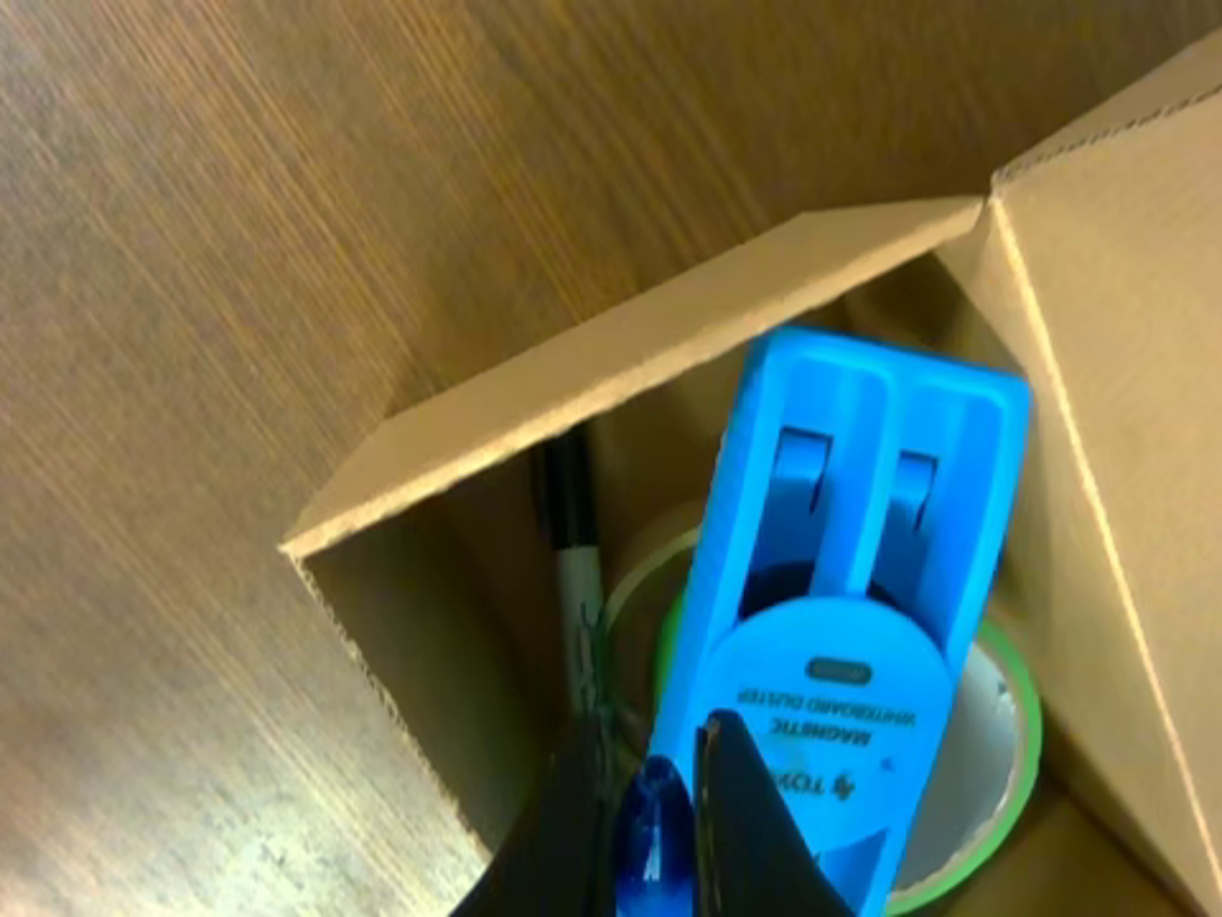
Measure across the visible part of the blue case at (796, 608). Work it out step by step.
Actual span: about 5.5 cm
Edge pixels: (689, 581), (965, 652)
Span in the image = sqrt((965 - 689)^2 + (652 - 581)^2) = 285 px
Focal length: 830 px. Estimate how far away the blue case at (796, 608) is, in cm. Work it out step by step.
Depth = focal length * actual span / span in the image = 830 * 5.5 / 285 = 16.0 cm
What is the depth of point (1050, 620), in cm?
19.5
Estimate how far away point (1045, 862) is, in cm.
23.0
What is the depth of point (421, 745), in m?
0.15
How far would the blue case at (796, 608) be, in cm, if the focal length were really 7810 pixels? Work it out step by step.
Depth = focal length * actual span / span in the image = 7810 * 5.5 / 285 = 150.7 cm
